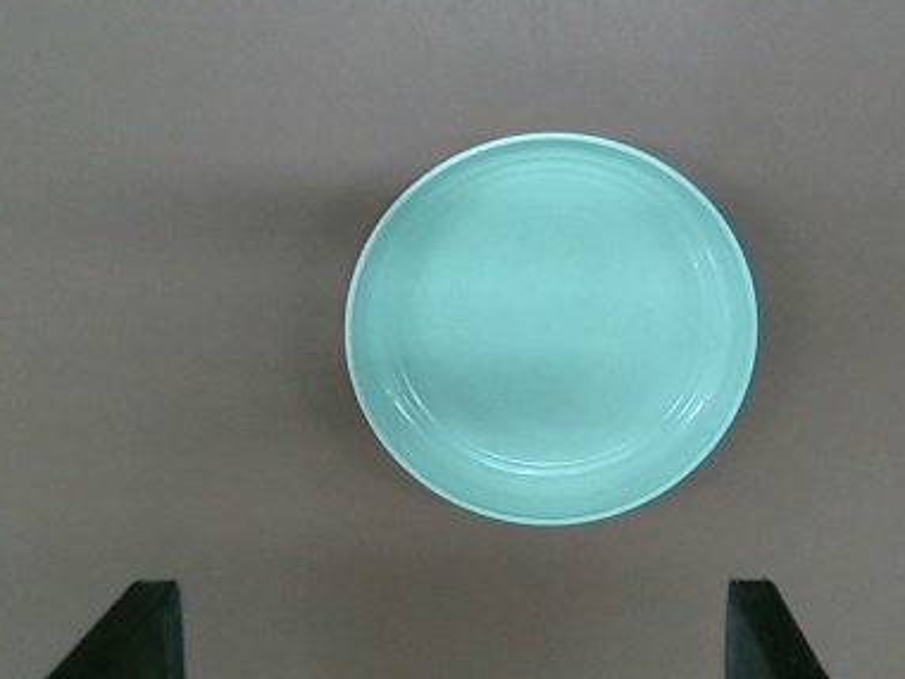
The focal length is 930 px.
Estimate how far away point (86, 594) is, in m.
0.499
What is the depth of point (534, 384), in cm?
47.1
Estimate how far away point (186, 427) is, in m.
0.478
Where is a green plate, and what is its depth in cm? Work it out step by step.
Position in the image: (551, 334)
Endpoints: (346, 328), (758, 328)
Apparent size = 758 - 346 = 412 px
Physical size ≈ 19.9 cm
Distance = focal length · physical size / apparent size = 930 · 19.9 / 412 = 44.9 cm
